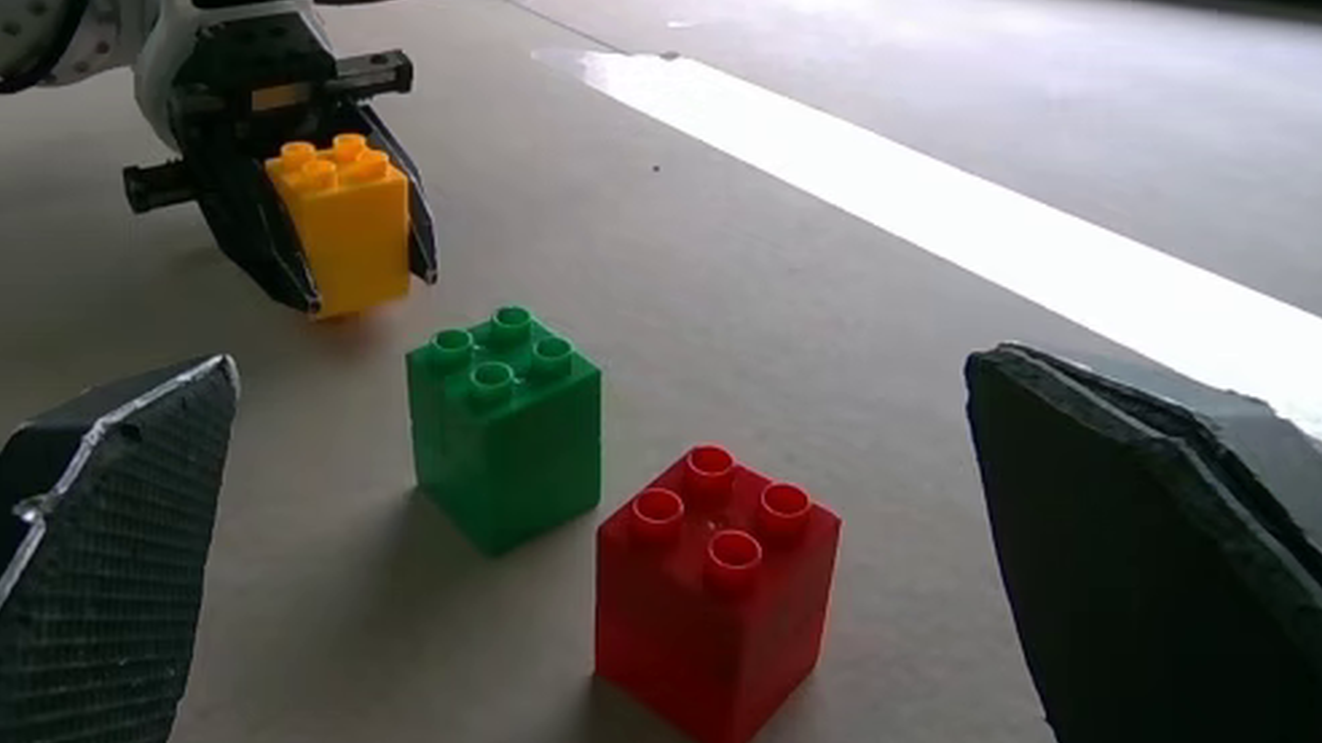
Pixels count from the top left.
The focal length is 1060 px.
The breadth of the green cube near 505,395 is about 4 cm.
The width of the yellow cube near 344,194 is 3 cm.
Looking through the camera, the red cube near 719,556 is about 18 cm away.
Between the yellow cube near 344,194 and the green cube near 505,395, the one lying at greater depth is the yellow cube.
Measured along its longest side, the yellow cube near 344,194 is about 5 cm.
